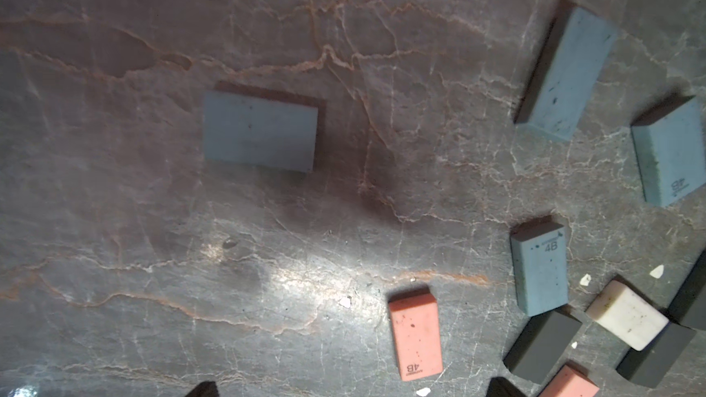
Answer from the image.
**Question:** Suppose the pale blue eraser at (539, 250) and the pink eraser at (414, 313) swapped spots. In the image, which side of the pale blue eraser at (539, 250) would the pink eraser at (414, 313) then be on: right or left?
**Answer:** Right.

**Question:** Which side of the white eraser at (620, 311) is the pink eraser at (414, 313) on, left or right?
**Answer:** Left.

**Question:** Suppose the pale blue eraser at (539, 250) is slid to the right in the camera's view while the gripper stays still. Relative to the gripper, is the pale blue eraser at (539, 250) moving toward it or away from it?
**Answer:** Away from it.

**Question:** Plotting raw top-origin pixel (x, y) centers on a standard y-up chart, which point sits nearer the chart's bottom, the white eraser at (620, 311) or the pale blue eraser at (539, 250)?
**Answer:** The pale blue eraser.

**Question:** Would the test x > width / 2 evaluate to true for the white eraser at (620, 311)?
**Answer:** Yes.

